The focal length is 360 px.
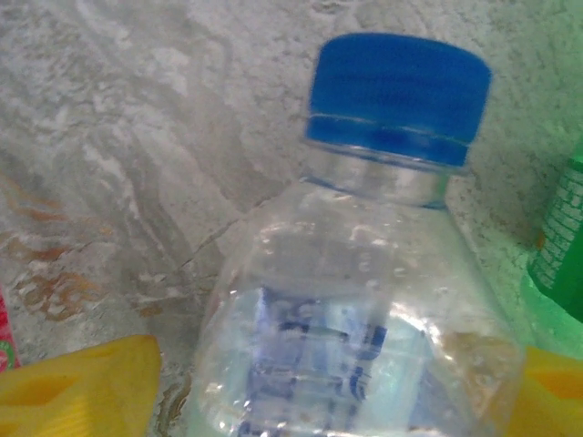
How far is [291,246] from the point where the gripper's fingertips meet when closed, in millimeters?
28

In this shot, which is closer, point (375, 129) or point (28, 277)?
point (375, 129)

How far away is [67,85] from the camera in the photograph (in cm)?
9.2

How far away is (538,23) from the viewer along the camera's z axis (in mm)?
91

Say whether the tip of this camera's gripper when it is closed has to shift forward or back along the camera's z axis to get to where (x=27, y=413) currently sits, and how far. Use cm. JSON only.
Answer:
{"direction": "back", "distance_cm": 3.5}

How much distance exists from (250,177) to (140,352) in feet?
0.166

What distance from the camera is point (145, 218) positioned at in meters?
0.101

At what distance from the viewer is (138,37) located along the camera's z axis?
8.9 centimetres

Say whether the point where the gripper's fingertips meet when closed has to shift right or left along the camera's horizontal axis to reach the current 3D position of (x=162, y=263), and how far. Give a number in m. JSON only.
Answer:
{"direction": "left", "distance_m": 0.040}

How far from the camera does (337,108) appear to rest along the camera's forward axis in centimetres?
8.7

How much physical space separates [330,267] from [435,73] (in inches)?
2.05

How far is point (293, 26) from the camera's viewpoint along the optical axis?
8.9 centimetres

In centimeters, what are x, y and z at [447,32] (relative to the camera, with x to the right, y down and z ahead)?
(3.9, -4.8, 9.0)

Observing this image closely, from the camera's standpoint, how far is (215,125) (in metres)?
0.095

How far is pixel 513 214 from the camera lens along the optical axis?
0.103 meters

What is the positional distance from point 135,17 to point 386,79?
0.210 feet

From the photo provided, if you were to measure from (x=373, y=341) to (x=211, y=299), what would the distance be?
50 millimetres

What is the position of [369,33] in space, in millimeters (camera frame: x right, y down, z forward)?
(18, -46, 89)

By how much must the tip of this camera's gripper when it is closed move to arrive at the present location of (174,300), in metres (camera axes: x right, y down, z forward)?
(-0.038, -0.010, 0.014)

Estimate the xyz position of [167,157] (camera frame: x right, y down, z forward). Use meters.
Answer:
(-0.035, -0.017, 0.097)

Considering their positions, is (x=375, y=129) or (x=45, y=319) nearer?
(x=375, y=129)

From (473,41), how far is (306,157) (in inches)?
2.06

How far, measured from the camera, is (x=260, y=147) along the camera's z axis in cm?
9.6

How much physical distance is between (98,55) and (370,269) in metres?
0.089
